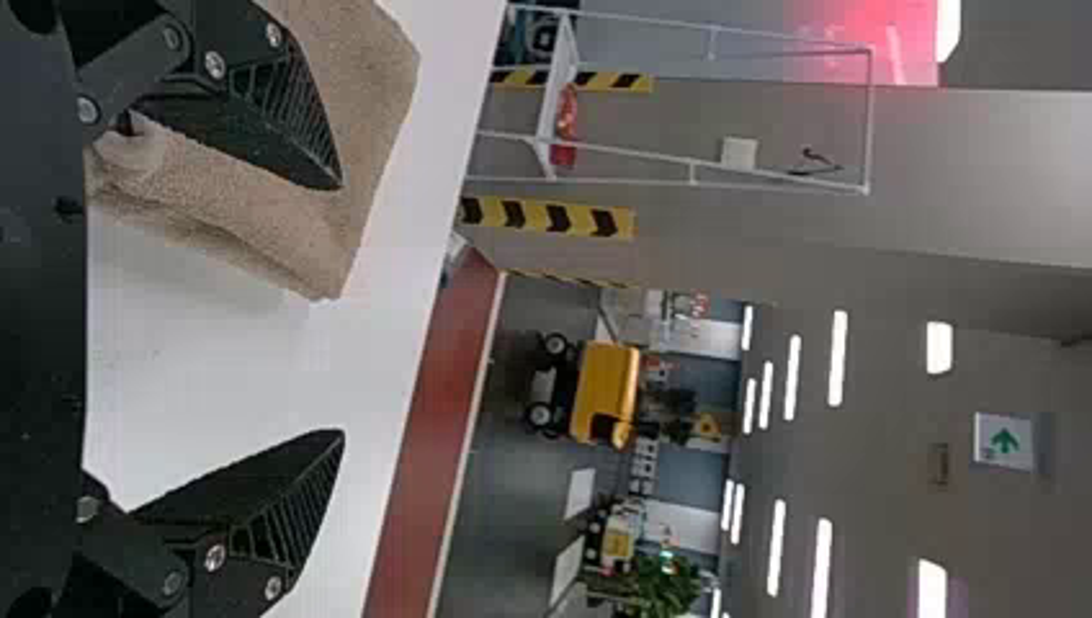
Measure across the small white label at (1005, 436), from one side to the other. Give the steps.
Physical span ~ 22.5 cm
Edges: (1001, 467), (1008, 419)
Span in pixels = sqrt((1008 - 1001)**2 + (467 - 419)**2) = 49 px
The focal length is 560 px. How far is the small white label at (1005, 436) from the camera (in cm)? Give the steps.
Distance from the camera = focal length * physical span / span in pixels = 560 * 22.5 / 49 = 257.1 cm
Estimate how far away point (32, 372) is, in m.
0.094
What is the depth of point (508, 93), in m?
2.472
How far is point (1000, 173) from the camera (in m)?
1.968
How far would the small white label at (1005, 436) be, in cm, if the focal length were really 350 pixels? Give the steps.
Distance from the camera = focal length * physical span / span in pixels = 350 * 22.5 / 49 = 160.7 cm
